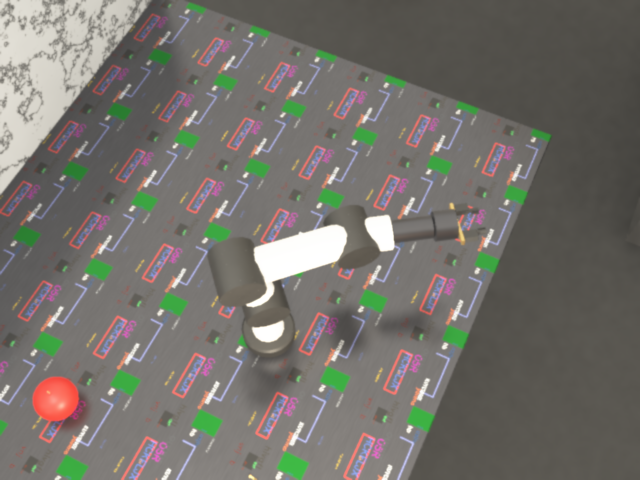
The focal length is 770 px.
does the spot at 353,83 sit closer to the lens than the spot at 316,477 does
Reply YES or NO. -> NO.
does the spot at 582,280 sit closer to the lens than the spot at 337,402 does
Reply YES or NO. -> NO.
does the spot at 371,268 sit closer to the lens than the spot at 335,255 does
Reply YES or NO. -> NO.
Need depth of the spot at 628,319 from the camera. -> 2.19 m.
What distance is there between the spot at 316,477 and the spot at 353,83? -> 0.92 m.
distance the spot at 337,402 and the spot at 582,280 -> 1.08 m.
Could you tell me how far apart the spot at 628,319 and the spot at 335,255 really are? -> 1.23 m.
